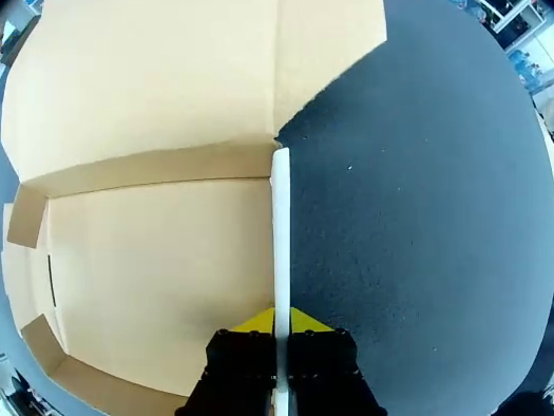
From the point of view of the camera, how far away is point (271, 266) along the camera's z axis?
10.7 centimetres

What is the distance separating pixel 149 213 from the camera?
4.13 inches

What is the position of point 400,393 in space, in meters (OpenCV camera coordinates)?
(0.090, 0.132, 0.099)

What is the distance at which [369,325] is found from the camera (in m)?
0.107

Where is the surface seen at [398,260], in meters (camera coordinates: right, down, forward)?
(0.070, 0.029, 0.112)

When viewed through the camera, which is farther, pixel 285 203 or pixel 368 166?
pixel 368 166

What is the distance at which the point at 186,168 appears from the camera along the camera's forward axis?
107mm

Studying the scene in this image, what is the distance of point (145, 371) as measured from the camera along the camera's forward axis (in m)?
0.094

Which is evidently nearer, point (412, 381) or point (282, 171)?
point (282, 171)

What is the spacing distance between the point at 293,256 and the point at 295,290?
18 millimetres

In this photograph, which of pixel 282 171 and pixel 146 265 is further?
pixel 146 265

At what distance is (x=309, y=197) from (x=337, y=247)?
1.17 inches

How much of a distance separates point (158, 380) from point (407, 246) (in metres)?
0.176

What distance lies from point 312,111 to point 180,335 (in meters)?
0.147

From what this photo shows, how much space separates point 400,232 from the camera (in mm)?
114

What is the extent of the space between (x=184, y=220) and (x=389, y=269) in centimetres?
11.5

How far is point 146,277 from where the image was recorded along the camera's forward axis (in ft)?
0.332

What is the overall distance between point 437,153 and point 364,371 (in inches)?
5.97

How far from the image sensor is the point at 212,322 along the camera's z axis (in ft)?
0.327

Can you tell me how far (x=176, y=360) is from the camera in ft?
0.314

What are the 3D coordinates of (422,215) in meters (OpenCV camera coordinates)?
(0.089, 0.003, 0.115)
